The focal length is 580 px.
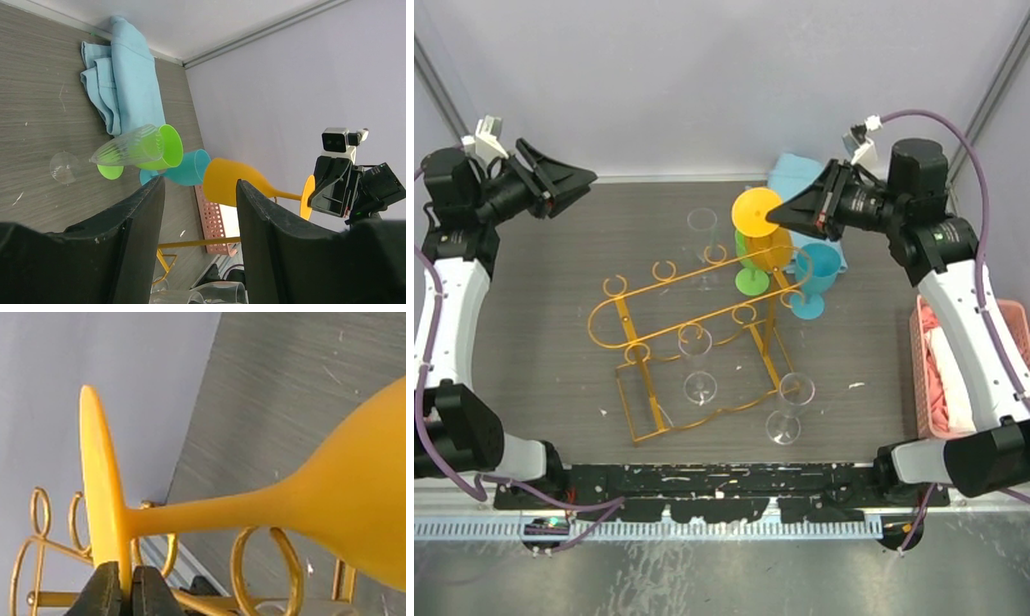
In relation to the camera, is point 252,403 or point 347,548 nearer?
point 347,548

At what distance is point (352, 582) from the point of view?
0.58m

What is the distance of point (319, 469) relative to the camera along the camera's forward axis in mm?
167

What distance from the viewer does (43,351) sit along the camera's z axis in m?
0.79

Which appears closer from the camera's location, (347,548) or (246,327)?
(347,548)

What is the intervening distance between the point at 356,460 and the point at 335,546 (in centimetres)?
2.4

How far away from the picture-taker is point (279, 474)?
0.69 meters

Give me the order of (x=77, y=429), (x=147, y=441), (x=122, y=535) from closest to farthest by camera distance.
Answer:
(x=122, y=535), (x=77, y=429), (x=147, y=441)

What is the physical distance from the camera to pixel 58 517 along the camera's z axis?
0.89 meters

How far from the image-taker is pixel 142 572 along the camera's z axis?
5.20 inches

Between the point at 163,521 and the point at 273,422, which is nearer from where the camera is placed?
the point at 163,521

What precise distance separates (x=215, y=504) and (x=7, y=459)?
71.8 cm

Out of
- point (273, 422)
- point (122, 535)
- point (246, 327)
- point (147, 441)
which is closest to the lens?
point (122, 535)

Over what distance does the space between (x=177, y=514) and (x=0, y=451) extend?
2.343 ft

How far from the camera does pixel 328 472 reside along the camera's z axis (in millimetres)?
164

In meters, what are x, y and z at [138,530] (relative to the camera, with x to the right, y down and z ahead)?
(-0.017, 0.017, 0.150)

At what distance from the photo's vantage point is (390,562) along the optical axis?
0.16 m

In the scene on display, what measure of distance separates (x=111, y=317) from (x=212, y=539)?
33.9 centimetres

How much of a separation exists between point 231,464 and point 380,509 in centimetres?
61.6

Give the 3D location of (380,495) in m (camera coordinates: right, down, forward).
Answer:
(0.045, 0.008, 0.157)

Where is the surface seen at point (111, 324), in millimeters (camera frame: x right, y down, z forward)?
(-129, -195, 825)

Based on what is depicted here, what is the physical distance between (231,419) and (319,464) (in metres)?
0.62

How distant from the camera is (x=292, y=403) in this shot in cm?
68.8
